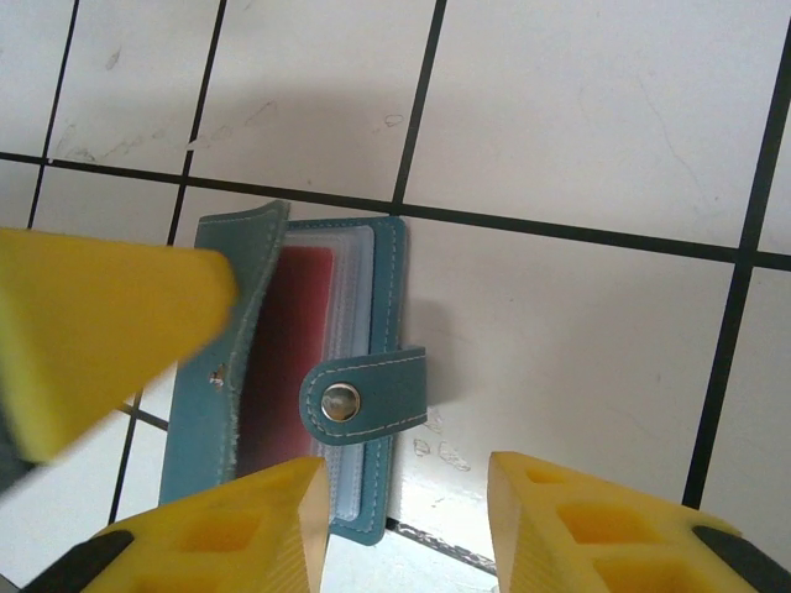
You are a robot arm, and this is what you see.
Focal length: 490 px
Relative to where the gripper currently aims, the wallet lies 2.4 centimetres left and 0.2 centimetres up.
